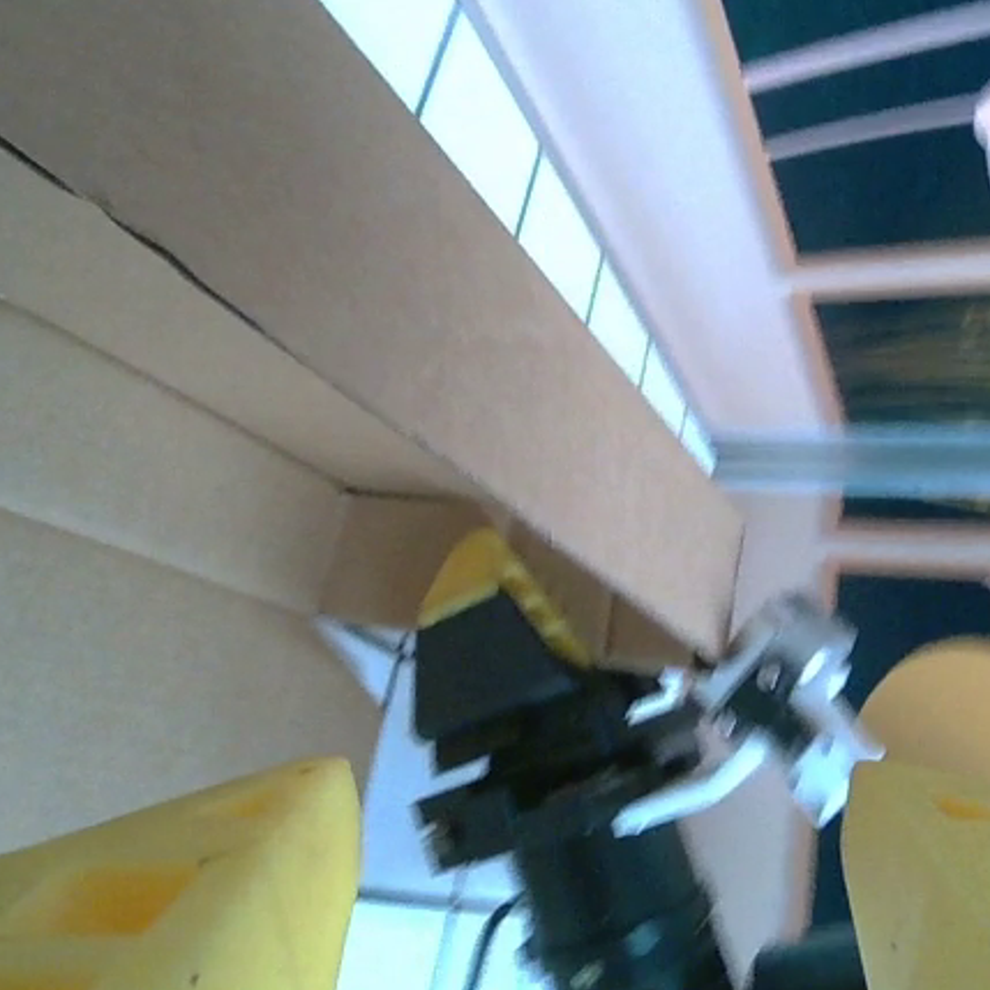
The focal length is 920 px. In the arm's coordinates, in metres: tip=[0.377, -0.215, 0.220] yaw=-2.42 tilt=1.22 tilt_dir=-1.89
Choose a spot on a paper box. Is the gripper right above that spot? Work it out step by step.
Paper box: pixel (107, 375)
Spot straight below the gripper: left of the picture
Error right in the picture ~ 0.105 m
Error up in the picture ~ 0.070 m
Picture right, in the arm's axes = (cos(yaw), sin(yaw)) = (cos(-2.42), sin(-2.42)) = (-0.751, -0.661)
Picture up, in the arm's axes = (-sin(yaw), cos(yaw)) = (0.661, -0.751)
Move = error right * picture right + error up * picture up = 0.105 * (-0.751, -0.661) + 0.070 * (0.661, -0.751) = (-0.033, -0.122) m
New position = tip + move = (0.377, -0.215) + (-0.033, -0.122) = (0.344, -0.337) m
Distance to move = sqrt((-0.033)**2 + (-0.122)**2) = 0.126 m
Lined up (within 0.02 m)? 0.126 >= 0.02, so no
